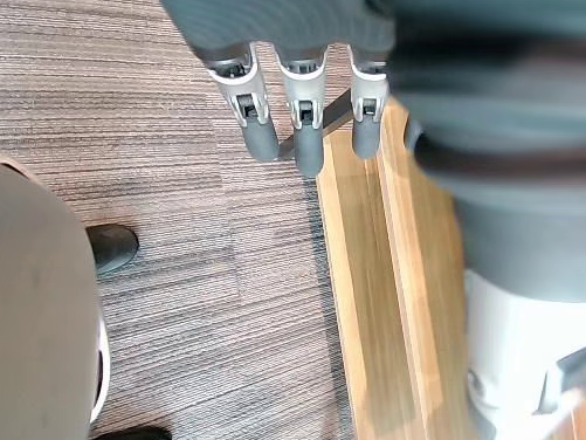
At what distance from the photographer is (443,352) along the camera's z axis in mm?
367

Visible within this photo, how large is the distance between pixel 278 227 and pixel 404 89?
0.560m

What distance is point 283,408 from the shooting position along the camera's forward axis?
0.607m

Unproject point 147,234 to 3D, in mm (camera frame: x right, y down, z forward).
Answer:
(-210, 21, 541)

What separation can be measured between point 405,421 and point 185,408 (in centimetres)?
34.7

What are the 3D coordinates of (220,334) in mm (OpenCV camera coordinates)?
(-113, 180, 575)

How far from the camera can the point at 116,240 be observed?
1.609ft

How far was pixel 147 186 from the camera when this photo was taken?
1.780 feet

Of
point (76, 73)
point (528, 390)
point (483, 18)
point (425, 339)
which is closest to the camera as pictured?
point (483, 18)

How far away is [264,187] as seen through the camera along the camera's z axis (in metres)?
0.608

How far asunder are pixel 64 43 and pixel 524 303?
622 millimetres

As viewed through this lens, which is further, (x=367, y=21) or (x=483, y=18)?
(x=367, y=21)

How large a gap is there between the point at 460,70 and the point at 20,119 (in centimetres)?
58.7

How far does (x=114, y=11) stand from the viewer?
53.0 cm

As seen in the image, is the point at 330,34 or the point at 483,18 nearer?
the point at 483,18

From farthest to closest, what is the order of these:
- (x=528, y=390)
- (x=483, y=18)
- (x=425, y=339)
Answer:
(x=425, y=339)
(x=528, y=390)
(x=483, y=18)

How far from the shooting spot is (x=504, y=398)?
7.1 cm

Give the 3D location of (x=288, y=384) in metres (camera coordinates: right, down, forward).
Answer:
(-0.006, 0.281, 0.613)

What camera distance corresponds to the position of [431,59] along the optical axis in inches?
2.05

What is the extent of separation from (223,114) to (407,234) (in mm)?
373

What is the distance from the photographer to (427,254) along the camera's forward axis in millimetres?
368

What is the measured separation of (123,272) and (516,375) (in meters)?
0.543

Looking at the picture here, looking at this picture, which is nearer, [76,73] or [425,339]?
[425,339]
